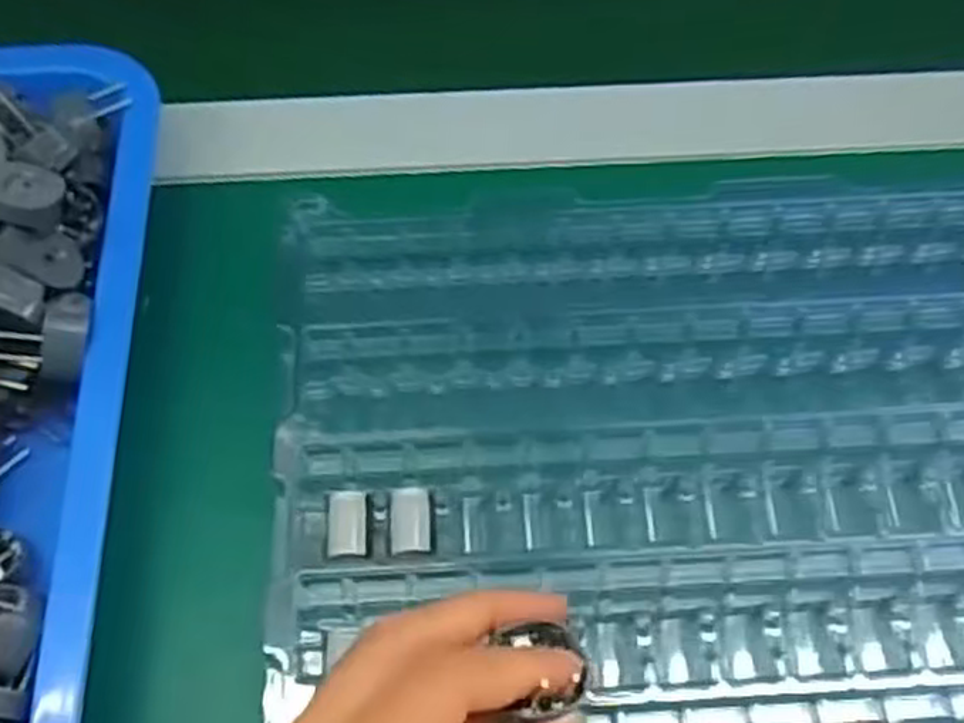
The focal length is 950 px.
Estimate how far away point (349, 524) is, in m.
0.300
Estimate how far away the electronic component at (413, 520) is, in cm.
30.4
